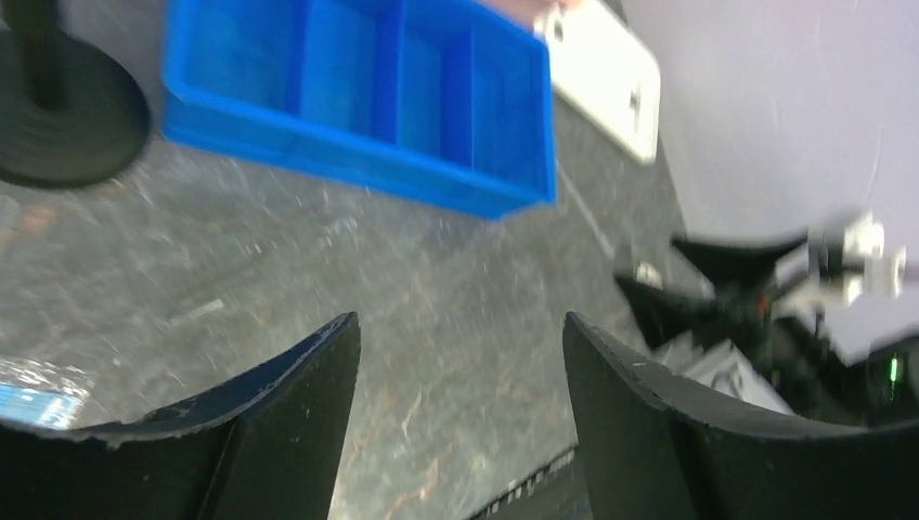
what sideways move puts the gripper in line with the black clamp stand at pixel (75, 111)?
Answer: left by 256 mm
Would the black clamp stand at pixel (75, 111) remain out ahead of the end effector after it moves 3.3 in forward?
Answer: yes
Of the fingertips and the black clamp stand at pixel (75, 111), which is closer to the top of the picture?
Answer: the black clamp stand at pixel (75, 111)
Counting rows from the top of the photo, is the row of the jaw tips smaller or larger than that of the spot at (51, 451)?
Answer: smaller
